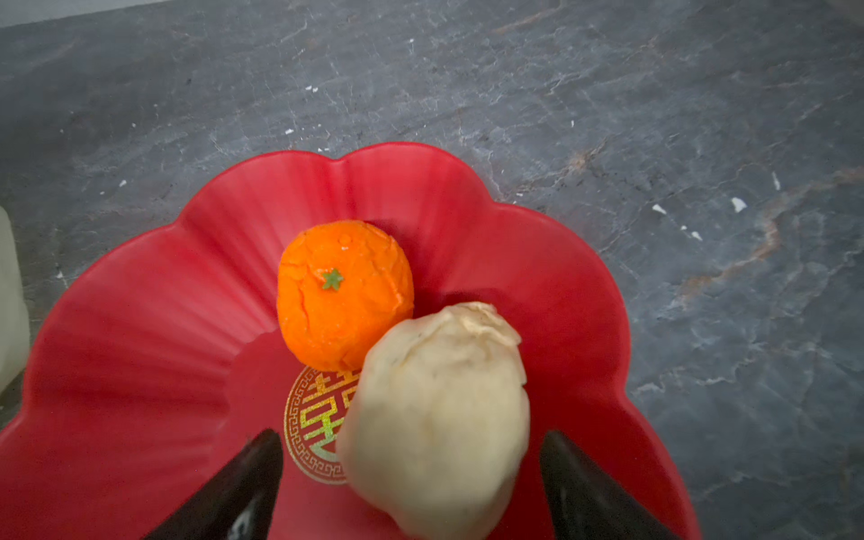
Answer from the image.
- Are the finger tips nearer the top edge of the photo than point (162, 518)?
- yes
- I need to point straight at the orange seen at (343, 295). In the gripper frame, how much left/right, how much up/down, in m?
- 0.028 m left, then 0.021 m up
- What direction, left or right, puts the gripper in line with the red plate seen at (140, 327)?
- left
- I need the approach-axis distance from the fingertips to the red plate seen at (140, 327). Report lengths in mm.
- 63 mm
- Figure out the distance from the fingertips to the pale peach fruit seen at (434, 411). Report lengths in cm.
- 1.2 cm
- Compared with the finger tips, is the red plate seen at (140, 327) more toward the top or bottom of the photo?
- top
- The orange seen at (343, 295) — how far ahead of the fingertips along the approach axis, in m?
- 0.048 m
